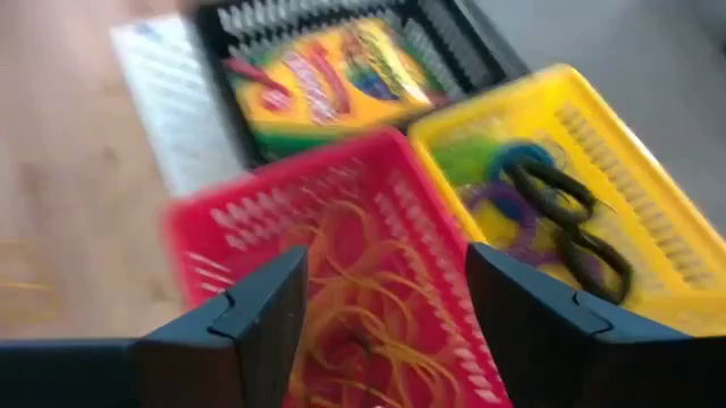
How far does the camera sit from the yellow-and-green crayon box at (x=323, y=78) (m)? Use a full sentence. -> From where the picture was taken, the yellow-and-green crayon box at (x=323, y=78) is about 0.21 m away.
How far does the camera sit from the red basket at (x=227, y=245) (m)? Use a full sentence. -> From where the picture was taken, the red basket at (x=227, y=245) is about 0.18 m away.
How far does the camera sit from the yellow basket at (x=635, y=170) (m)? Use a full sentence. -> From where the picture was taken, the yellow basket at (x=635, y=170) is about 0.20 m away.
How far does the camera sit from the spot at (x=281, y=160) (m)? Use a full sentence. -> From where the picture was taken, the spot at (x=281, y=160) is about 0.19 m away.
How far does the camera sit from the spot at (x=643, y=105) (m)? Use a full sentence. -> From where the picture was taken, the spot at (x=643, y=105) is about 1.67 m away.
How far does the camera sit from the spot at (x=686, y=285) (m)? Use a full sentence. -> From where the picture was taken, the spot at (x=686, y=285) is about 0.19 m away.
